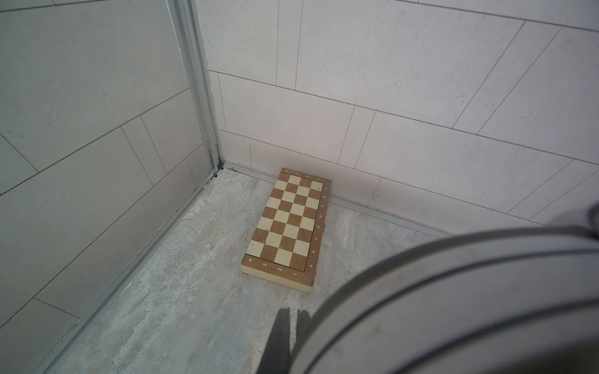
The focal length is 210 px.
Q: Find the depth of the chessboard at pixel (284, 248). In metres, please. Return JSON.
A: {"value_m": 0.362}
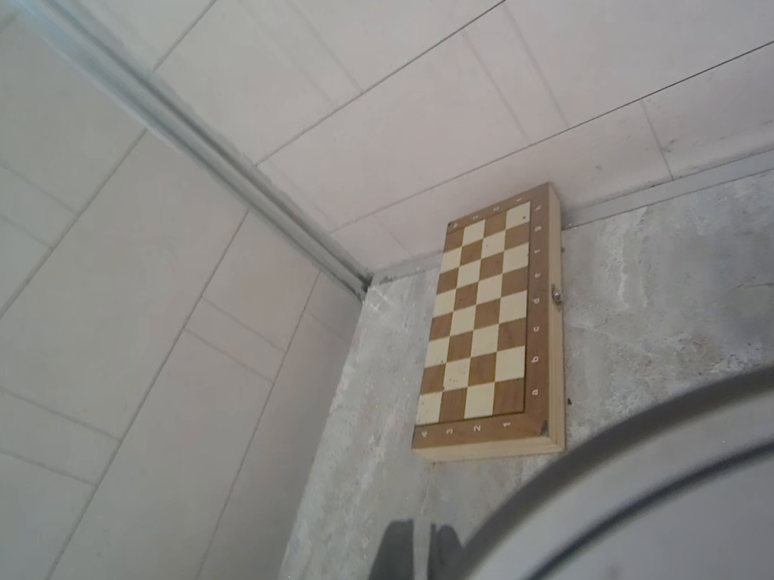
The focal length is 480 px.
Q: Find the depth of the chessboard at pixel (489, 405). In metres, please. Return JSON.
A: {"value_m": 0.367}
